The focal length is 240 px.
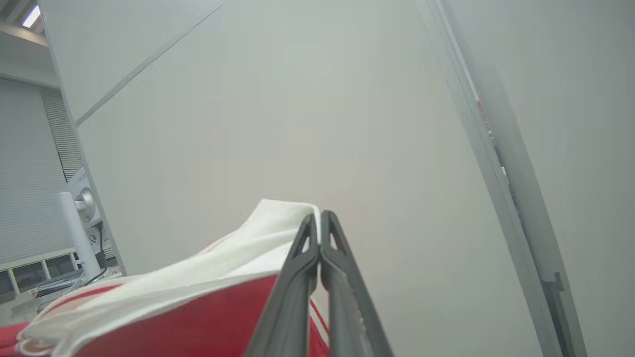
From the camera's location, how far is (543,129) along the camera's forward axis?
36.7cm

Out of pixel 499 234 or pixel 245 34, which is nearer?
pixel 499 234

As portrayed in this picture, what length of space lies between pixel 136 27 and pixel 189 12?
19.0 cm

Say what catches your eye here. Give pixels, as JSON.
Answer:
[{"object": "garment", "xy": [198, 318]}]

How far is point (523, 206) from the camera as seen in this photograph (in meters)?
0.394

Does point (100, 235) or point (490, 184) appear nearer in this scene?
point (490, 184)

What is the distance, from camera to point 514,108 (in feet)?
1.239

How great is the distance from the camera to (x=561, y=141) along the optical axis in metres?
0.360

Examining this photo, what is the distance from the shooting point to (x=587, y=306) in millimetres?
382

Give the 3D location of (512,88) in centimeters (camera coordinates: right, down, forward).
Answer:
(31.0, -17.6, 37.5)

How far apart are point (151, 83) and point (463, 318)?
90.9 cm

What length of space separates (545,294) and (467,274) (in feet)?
0.422

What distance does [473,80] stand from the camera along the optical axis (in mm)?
392

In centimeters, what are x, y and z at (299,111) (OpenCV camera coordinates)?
(-3.5, -18.1, 50.5)

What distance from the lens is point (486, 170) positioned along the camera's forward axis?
1.317 ft

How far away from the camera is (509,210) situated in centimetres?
40.1

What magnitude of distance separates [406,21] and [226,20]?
39.5cm
